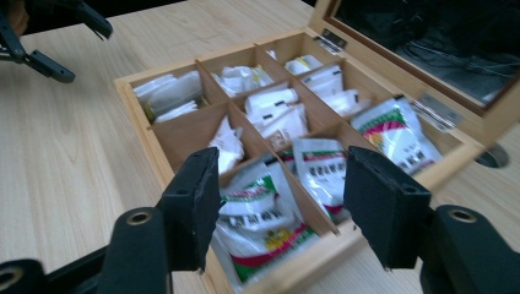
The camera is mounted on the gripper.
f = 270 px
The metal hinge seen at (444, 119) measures two centimetres across.
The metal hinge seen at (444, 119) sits twenty-three centimetres from the camera.
